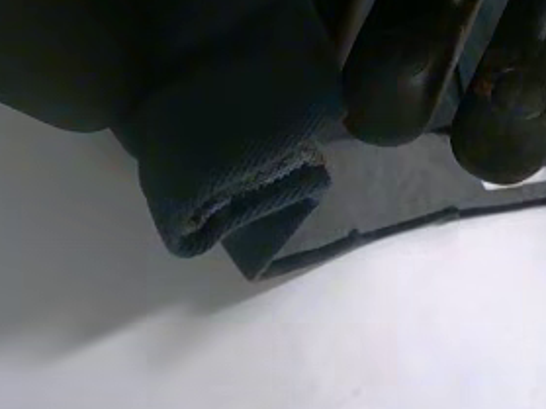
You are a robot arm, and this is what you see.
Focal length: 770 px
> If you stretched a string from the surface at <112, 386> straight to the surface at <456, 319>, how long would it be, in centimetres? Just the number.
13.4
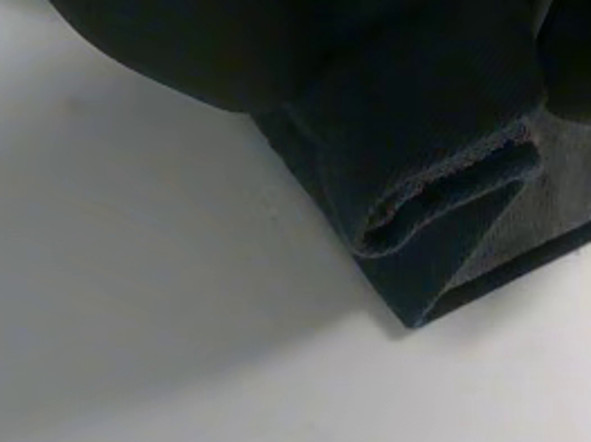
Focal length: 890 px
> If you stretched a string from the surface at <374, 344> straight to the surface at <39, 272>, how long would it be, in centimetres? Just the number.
5.3
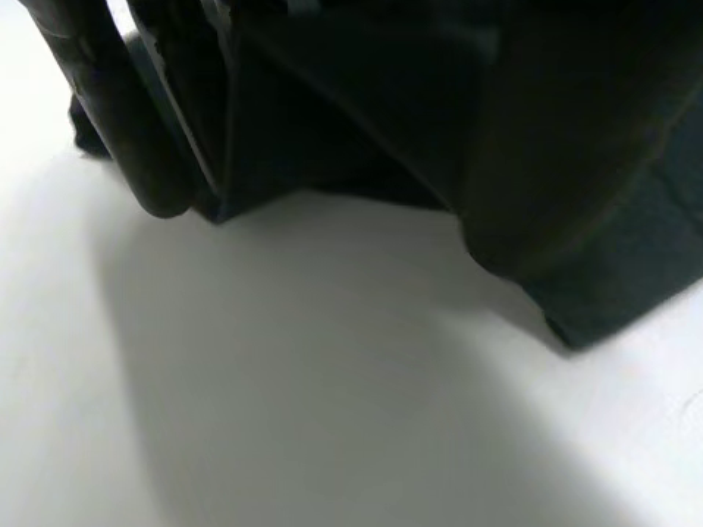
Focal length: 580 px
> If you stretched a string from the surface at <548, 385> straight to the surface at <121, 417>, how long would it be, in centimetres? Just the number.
8.8
